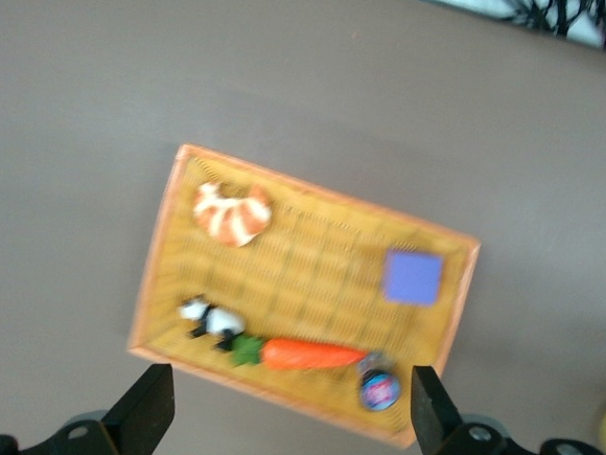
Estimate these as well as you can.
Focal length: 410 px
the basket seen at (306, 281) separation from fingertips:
0.42 m
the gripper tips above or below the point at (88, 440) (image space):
above
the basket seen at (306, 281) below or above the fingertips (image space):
above
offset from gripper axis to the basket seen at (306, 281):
0.01 m left and 0.04 m down
